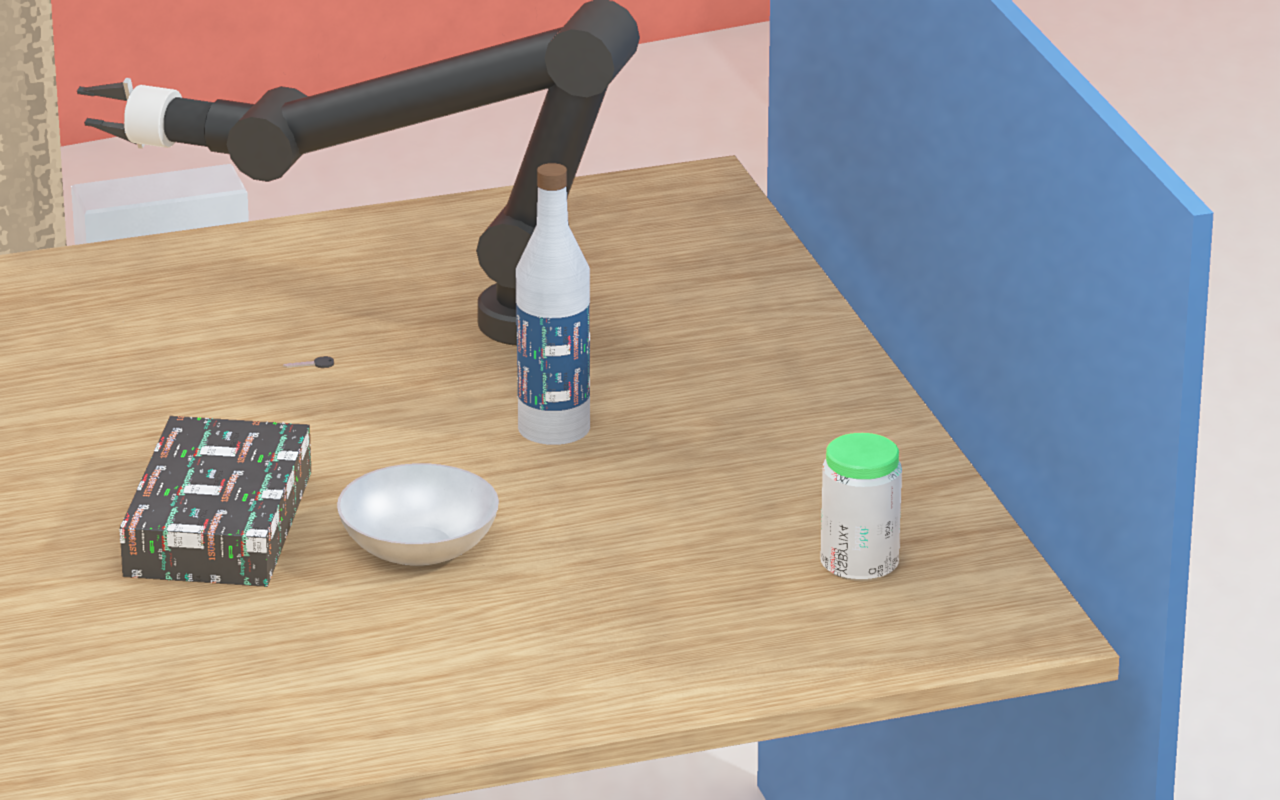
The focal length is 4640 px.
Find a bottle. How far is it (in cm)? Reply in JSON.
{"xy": [553, 323], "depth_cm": 479.0}
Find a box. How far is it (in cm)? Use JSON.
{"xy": [216, 501], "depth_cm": 463.8}
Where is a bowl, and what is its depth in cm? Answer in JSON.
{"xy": [418, 512], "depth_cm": 471.5}
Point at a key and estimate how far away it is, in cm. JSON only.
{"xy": [316, 362], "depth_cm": 501.1}
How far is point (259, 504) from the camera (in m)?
4.63
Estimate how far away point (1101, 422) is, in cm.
457.4
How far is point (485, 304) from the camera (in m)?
5.06
